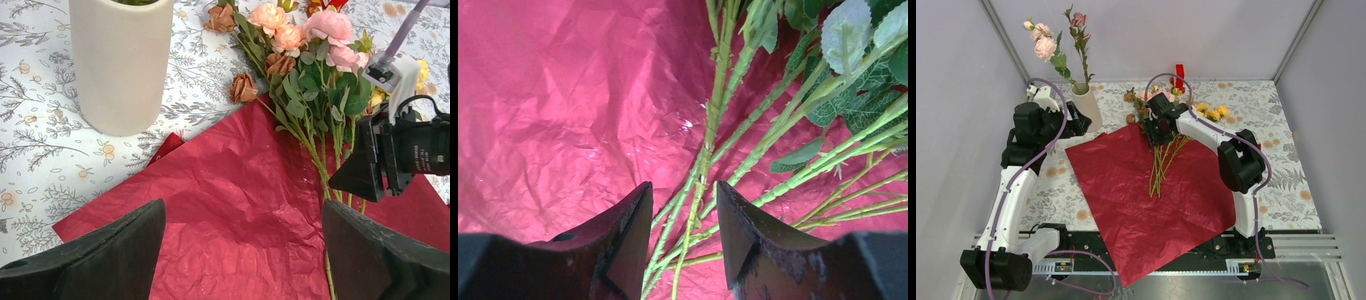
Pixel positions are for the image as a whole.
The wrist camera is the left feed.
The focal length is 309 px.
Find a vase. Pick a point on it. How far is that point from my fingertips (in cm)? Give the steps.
Where the fingertips would meet: pixel (243, 207), depth ≈ 14.9 cm
Vase: pixel (121, 66), depth ≈ 26.4 cm
Forward = object depth - fingertip depth = 26.4 - 14.9 = 11.5 cm
Right of the fingertips ≈ -10.7 cm
Down from the fingertips ≈ -10.7 cm
Distance = sqrt(forward^2 + right^2 + down^2) = sqrt(11.5^2 + (-10.7)^2 + (-10.7)^2) = 19.0 cm
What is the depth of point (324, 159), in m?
0.489
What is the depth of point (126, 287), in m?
0.101
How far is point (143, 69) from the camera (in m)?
0.278
